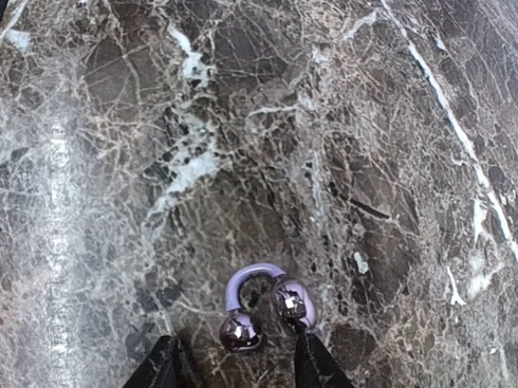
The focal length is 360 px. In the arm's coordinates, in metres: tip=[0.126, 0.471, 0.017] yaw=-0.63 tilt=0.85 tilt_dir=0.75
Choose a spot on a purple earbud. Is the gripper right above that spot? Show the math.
Purple earbud: pixel (240, 335)
Where the gripper would land: (233, 349)
Offset right in the image ≈ 0.002 m
Offset up in the image ≈ 0.004 m
Image right, in the arm's axes = (cos(yaw), sin(yaw)) = (cos(-0.63), sin(-0.63)) = (0.808, -0.589)
Image up, in the arm's axes = (-sin(yaw), cos(yaw)) = (0.589, 0.808)
Move = offset right · image right + offset up · image up = 0.002 · (0.808, -0.589) + 0.004 · (0.589, 0.808) = (0.004, 0.002) m
Goal = tip + move = (0.126, 0.471) + (0.004, 0.002) = (0.130, 0.473) m
Length of the move = √(0.004² + 0.002²) = 0.004 m
Lined up (within 0.02 m)? 0.004 < 0.02, so yes
